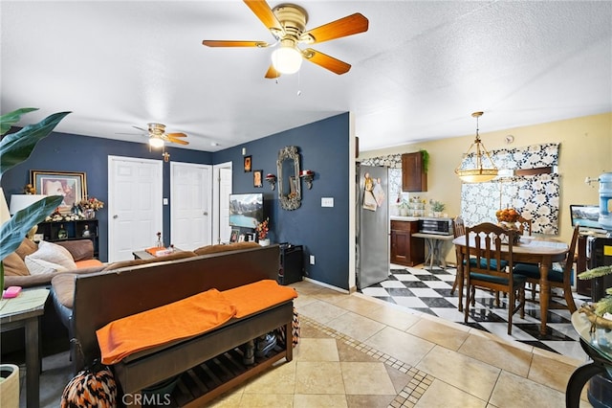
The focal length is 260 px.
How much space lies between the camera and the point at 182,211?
5730mm

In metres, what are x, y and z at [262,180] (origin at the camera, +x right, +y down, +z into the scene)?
(-0.80, -0.43, 4.84)

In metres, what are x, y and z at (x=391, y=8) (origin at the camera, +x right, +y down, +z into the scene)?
(0.50, -1.15, 1.54)

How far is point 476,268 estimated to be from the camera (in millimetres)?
2643

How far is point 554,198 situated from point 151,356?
16.4 feet

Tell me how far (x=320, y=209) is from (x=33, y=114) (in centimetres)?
402

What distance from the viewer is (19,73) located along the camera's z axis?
2312mm

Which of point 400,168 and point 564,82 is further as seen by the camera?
point 400,168

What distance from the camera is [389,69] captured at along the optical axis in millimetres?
2297

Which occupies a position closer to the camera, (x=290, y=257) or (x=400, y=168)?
(x=290, y=257)

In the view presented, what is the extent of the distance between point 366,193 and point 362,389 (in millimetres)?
2457

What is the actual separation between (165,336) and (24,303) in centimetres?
94

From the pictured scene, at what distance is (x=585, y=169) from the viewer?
11.5 ft

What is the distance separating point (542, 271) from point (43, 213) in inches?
140

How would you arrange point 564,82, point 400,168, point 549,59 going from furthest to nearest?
point 400,168 → point 564,82 → point 549,59

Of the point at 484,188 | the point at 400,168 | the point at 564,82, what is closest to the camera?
the point at 564,82

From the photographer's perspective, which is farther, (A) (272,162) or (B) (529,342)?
(A) (272,162)

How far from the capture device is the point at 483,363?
196 cm

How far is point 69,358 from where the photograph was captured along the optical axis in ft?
6.69

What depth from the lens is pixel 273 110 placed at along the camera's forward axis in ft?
11.1

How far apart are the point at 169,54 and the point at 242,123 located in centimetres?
187

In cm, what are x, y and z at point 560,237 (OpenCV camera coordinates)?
(360, 47, 372)

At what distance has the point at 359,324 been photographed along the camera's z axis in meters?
2.59
